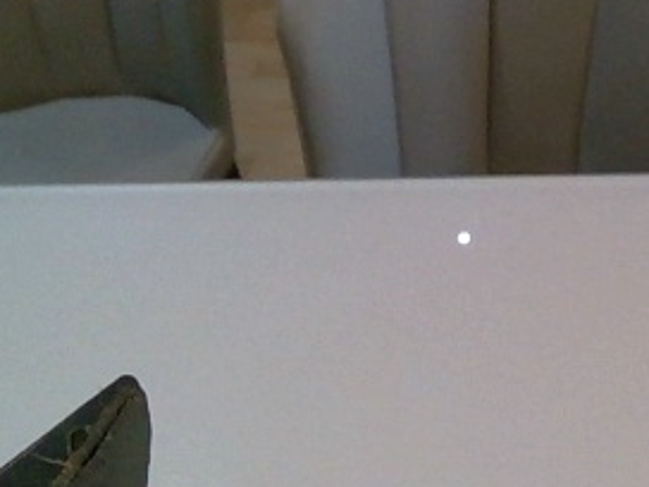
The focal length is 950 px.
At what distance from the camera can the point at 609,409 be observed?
0.586 m

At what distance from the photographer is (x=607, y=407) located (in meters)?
0.588

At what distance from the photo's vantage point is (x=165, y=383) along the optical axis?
0.652 metres

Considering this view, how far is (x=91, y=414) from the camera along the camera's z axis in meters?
0.095

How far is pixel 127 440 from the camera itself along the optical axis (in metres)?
0.098

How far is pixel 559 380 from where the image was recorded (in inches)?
24.15
